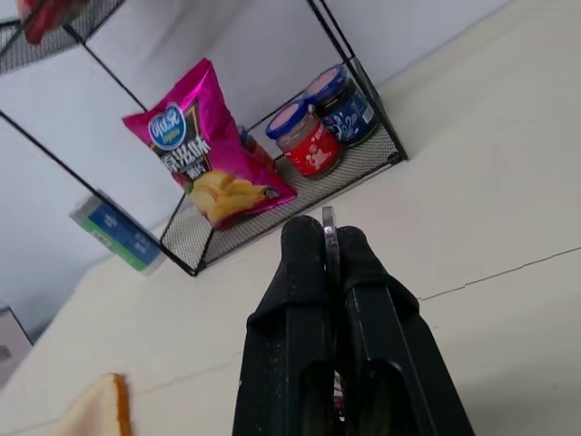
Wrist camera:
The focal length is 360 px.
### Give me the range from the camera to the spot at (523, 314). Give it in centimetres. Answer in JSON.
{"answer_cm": 18.7}

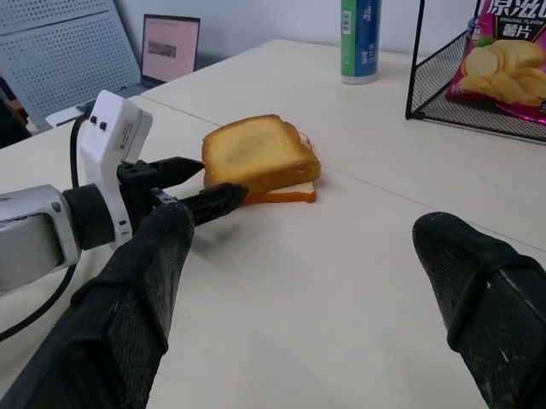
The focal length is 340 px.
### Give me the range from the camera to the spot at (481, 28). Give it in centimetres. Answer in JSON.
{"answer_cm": 38.2}

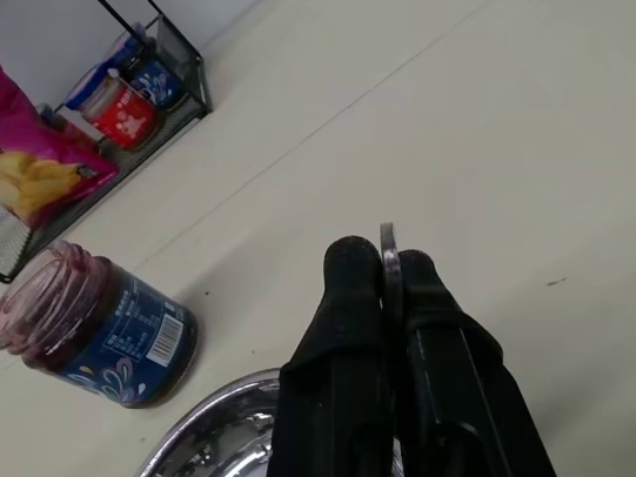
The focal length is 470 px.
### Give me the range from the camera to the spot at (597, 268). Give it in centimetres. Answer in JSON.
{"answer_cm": 15.3}

